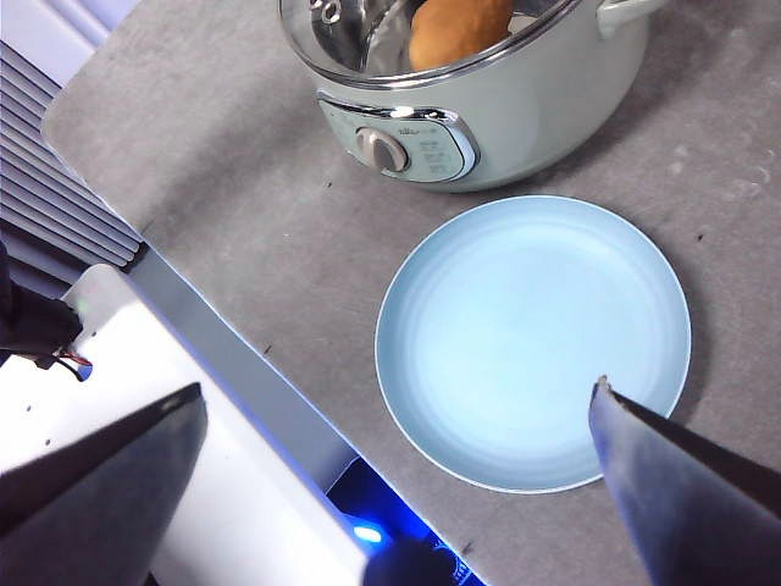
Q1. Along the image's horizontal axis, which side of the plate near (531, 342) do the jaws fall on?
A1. left

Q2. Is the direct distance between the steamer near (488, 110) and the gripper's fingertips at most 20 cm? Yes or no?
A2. No

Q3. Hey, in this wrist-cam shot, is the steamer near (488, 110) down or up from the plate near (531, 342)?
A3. up

